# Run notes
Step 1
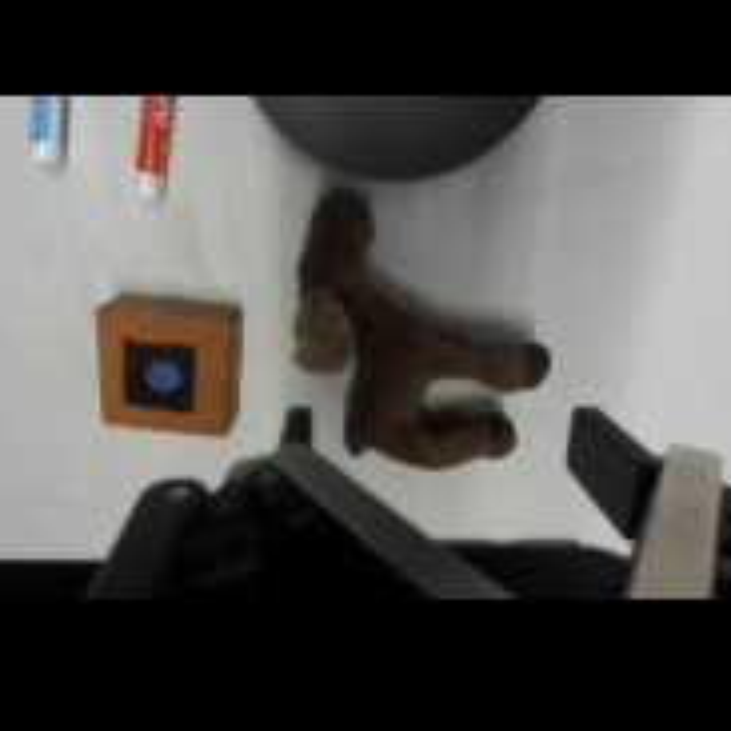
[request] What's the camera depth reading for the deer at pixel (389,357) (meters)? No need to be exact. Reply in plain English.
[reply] Approximately 0.31 metres.
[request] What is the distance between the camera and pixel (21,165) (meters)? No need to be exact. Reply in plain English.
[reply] It's 0.31 metres away.
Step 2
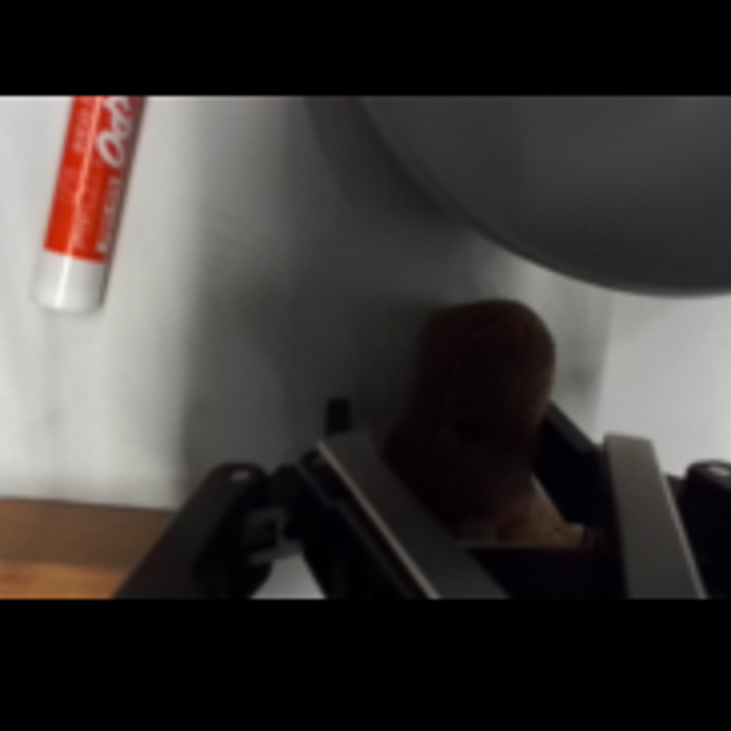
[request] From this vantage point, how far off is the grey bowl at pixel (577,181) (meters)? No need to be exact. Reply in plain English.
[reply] That's 0.16 metres.
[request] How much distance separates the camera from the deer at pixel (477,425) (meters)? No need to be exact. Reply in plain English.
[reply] I'd say 0.14 metres.
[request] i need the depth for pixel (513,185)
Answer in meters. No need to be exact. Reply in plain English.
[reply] It's 0.15 metres away.
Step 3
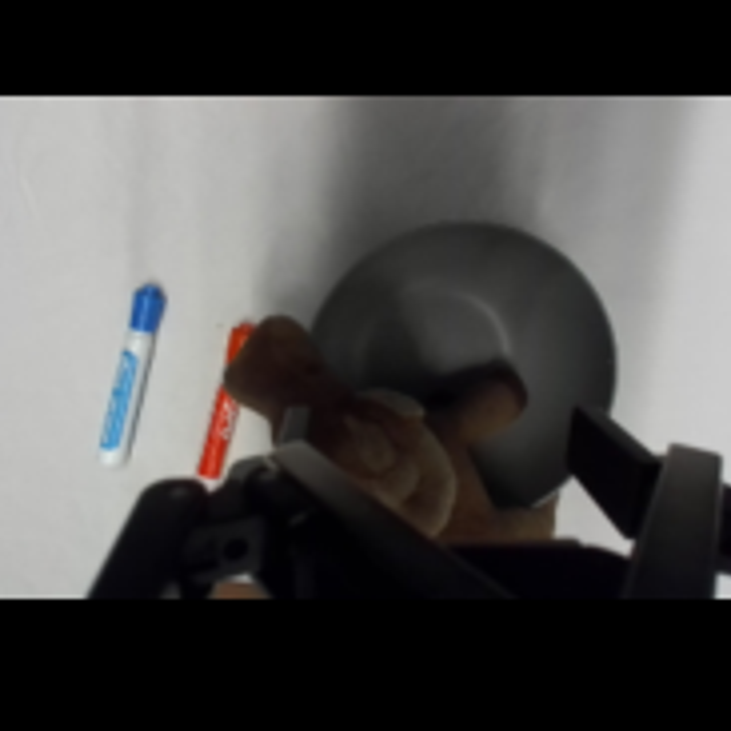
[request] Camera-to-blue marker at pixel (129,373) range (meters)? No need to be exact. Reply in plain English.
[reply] Somewhere near 0.31 metres.
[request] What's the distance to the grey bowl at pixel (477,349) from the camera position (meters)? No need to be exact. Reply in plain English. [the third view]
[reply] I'd estimate 0.33 metres.
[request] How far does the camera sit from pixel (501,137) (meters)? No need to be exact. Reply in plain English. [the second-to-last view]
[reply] It's about 0.15 metres away.
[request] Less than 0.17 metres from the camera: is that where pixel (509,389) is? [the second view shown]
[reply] Yes.
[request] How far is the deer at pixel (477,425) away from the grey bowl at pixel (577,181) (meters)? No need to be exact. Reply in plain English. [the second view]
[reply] Approximately 0.09 metres.
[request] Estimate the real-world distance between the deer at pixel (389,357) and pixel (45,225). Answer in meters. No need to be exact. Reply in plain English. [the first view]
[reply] It comes to 0.25 metres.
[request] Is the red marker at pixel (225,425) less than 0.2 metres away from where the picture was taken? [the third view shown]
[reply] No.
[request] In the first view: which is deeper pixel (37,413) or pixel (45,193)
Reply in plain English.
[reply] Probably pixel (37,413).
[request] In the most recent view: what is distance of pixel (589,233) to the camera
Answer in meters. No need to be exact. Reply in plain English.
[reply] Looks like 0.32 metres.
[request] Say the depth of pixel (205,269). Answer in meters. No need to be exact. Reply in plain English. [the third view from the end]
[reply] Around 0.34 metres.
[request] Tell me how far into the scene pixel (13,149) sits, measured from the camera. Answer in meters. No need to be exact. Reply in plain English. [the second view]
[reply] Its depth is about 0.14 metres.
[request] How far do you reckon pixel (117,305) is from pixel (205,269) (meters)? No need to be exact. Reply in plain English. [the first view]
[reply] Best guess: 0.06 metres.
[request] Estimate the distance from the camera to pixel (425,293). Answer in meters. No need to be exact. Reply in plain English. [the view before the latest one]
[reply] Maybe 0.17 metres.
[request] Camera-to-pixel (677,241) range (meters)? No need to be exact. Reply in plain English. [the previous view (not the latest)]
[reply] 0.14 metres, roughly.
